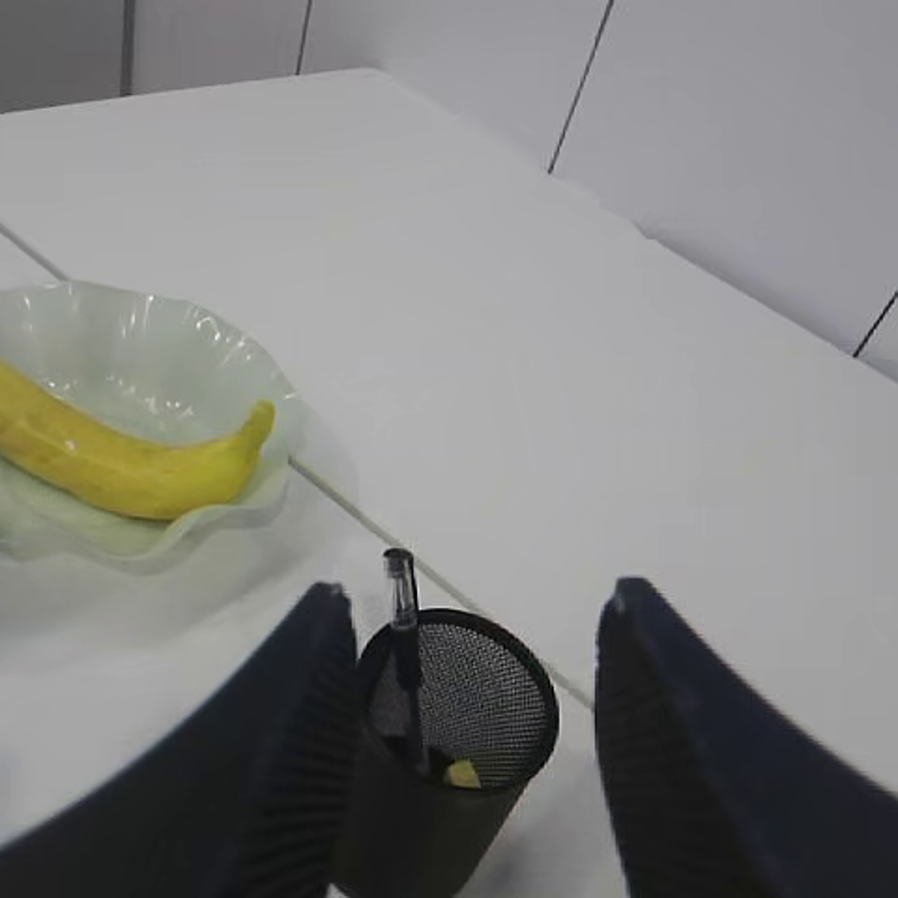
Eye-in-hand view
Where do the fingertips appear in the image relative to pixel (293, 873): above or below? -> above
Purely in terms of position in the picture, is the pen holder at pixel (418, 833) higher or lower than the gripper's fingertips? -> lower
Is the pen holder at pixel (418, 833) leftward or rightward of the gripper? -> left
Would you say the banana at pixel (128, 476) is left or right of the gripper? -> left
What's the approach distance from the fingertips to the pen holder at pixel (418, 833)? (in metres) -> around 0.155 m
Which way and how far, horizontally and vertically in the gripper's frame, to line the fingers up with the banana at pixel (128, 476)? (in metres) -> left 0.178 m, then down 0.161 m
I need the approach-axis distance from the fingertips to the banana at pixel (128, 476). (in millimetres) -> around 339 mm
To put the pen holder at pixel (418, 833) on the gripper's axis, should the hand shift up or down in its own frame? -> down
